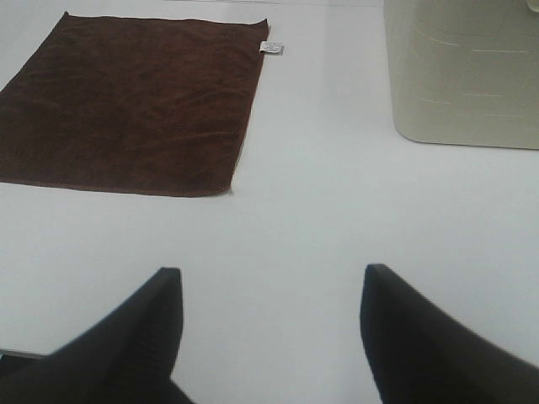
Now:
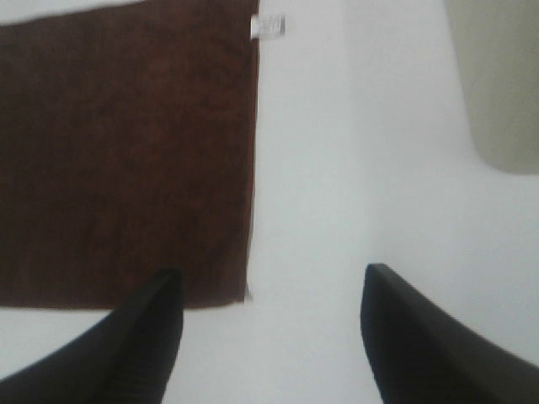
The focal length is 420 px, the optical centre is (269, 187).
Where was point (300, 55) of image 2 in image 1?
[291, 67]
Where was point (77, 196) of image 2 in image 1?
[112, 120]
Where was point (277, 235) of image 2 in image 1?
[259, 163]
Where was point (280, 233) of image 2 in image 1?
[262, 163]
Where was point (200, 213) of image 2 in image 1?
[205, 142]
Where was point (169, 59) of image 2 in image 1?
[198, 54]
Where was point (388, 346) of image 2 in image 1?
on the gripper
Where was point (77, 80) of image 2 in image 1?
[126, 56]
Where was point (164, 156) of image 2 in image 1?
[184, 106]
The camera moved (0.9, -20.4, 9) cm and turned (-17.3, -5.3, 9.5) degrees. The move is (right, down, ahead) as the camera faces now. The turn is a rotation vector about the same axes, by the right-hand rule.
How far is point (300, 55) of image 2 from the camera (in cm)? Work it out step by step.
Same point in image 1: (291, 67)
Lens distortion: small
Corrected for the turn = (291, 67) rotated by (17.3, 5.3, -9.5) degrees = (302, -95)
Disparity in y = -95 - 55 = -150 px
Pixels from centre = -95 - 187 = -282 px
Depth = (focal length × move down - pixels from centre × move ahead) / disparity = (420 × (-20.4) - (-282) × 9) / (-150) = (-8568 - (-2538)) / (-150) = -6030 / (-150) = 40.2 cm
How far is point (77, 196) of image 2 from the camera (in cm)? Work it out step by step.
Same point in image 1: (112, 120)
Lens distortion: small
Corrected for the turn = (112, 120) rotated by (17.3, 5.3, -9.5) degrees = (123, 11)
Disparity in y = 11 - 196 = -185 px
Pixels from centre = 11 - 187 = -176 px
Depth = (focal length × move down - pixels from centre × move ahead) / disparity = (420 × (-20.4) - (-176) × 9) / (-185) = (-8568 - (-1584)) / (-185) = -6984 / (-185) = 37.8 cm
